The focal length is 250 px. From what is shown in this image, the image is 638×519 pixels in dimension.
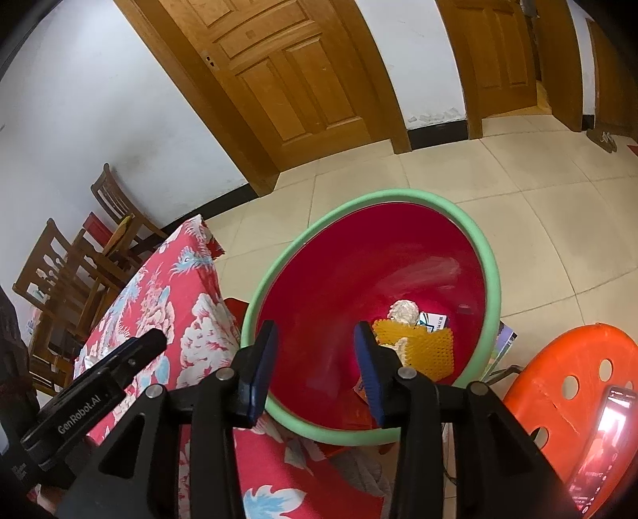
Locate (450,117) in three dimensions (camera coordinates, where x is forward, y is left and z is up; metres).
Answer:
(0.968, -0.696, 0.762)

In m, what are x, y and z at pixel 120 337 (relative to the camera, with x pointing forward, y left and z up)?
(0.320, 0.351, -0.130)

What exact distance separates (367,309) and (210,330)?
0.26 m

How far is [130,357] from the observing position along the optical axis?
0.11 meters

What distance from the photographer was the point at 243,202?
1.59 metres

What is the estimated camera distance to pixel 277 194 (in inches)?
57.56

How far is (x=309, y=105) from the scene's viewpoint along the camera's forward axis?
121.0 centimetres

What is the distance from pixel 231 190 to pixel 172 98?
0.74m

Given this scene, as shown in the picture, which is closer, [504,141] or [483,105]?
[504,141]

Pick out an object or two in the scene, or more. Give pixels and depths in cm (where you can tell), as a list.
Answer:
- crumpled white wad (405, 311): 37.6 cm
- yellow bumpy sheet (426, 347): 31.5 cm
- phone (601, 439)
- orange plastic stool (577, 383)

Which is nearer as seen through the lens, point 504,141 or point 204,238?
point 204,238

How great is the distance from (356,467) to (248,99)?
162.3 centimetres

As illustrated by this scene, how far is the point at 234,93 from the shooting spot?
1143 mm

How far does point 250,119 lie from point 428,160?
1.07m

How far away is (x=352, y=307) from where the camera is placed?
387mm

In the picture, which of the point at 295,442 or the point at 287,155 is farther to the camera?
the point at 287,155

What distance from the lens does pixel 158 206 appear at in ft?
5.37

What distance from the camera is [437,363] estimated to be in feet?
1.00
